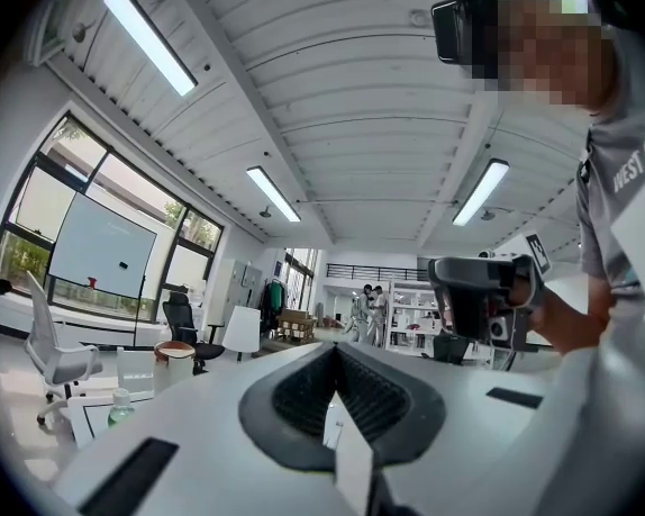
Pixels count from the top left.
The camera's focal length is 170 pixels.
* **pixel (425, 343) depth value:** 8.2 feet
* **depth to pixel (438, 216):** 7.3 feet
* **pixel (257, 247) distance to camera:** 14.3 feet
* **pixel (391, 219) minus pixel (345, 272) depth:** -7.5 feet
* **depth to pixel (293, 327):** 13.8 feet
